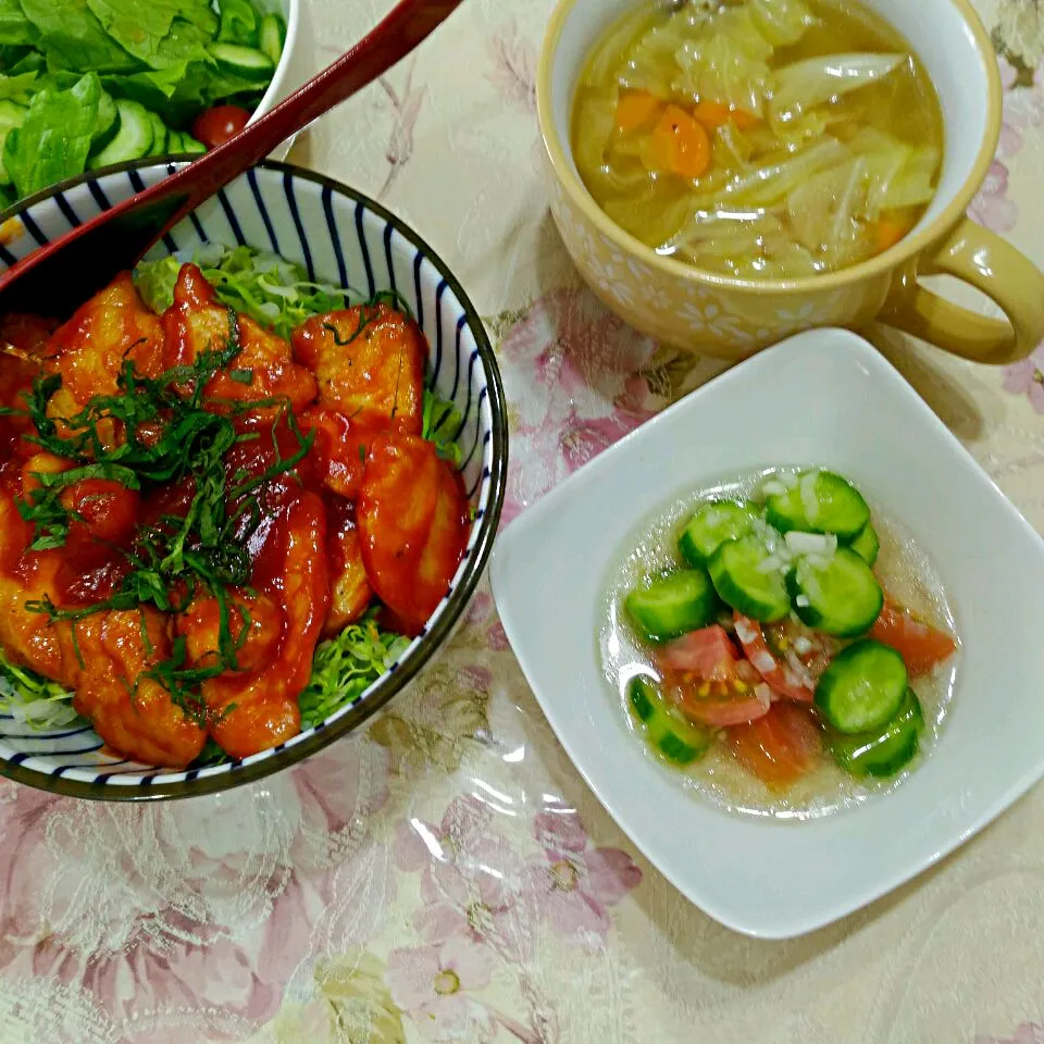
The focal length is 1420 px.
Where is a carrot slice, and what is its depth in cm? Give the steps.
Position in the image: (681, 144)
Opposite edges: (665, 109), (695, 177)
Span in the image = √((695 - 665)² + (177 - 109)²) = 74 px
Physical span ≈ 2.0 cm
Depth = focal length × physical span / span in the image = 1420 × 2.0 / 74 = 38.4 cm
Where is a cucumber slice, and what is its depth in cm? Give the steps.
Position in the image: (820, 507)
Opposite edges: (766, 502), (869, 510)
Span in the image = √((869 - 766)² + (510 - 502)²) = 103 px
Physical span ≈ 2.8 cm
Depth = focal length × physical span / span in the image = 1420 × 2.8 / 103 = 38.6 cm
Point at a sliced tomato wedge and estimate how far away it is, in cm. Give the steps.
Position in the image: (712, 680)
Opposite edges: (667, 644), (760, 717)
Span in the image = √((760 - 667)² + (717 - 644)²) = 118 px
Physical span ≈ 3.2 cm
Depth = focal length × physical span / span in the image = 1420 × 3.2 / 118 = 38.5 cm
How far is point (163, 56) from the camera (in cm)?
40.7
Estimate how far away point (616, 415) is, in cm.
40.8
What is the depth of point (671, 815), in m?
0.363
